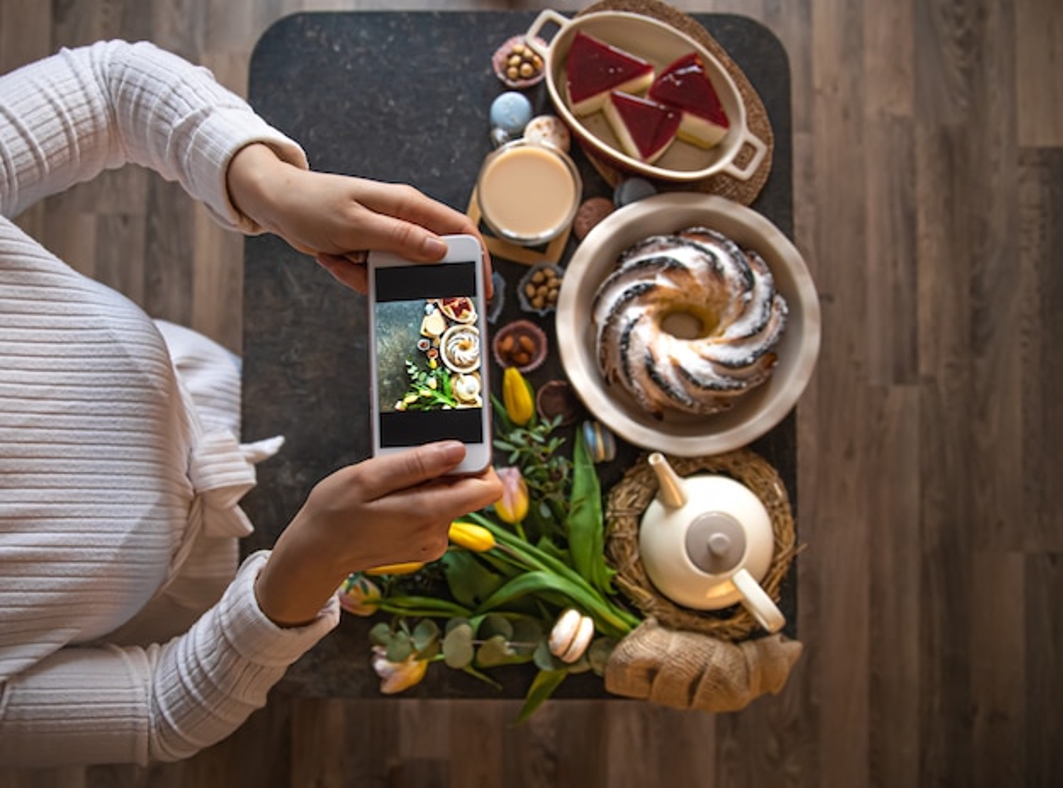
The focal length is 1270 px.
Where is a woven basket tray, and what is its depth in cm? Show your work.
Location: (630, 520)
Edges: (612, 564), (790, 508)
Size in the image = √((790 − 612)² + (564 − 508)²) = 187 px
Physical size ≈ 20.8 cm
Depth = focal length × physical size ÷ size in the image = 1270 × 20.8 ÷ 187 = 141.3 cm
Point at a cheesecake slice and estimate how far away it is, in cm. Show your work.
Location: (691, 101)
Edges: (671, 63), (715, 143)
Size in the image = √((715 − 671)² + (143 − 63)²) = 91 px
Physical size ≈ 10.3 cm
Depth = focal length × physical size ÷ size in the image = 1270 × 10.3 ÷ 91 = 143.7 cm
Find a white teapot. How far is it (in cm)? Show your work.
Location: (708, 544)
Edges: (649, 457), (775, 630)
Size in the image = √((775 − 649)² + (630 − 457)²) = 214 px
Physical size ≈ 22.7 cm
Depth = focal length × physical size ÷ size in the image = 1270 × 22.7 ÷ 214 = 134.7 cm
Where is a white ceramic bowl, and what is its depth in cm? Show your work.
Location: (681, 423)
Edges: (600, 223), (773, 423)
Size in the image = √((773 − 600)² + (423 − 223)²) = 264 px
Physical size ≈ 29.7 cm
Depth = focal length × physical size ÷ size in the image = 1270 × 29.7 ÷ 264 = 142.9 cm
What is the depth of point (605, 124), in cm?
147.1
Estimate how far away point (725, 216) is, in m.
1.426
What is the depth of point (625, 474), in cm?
143.6
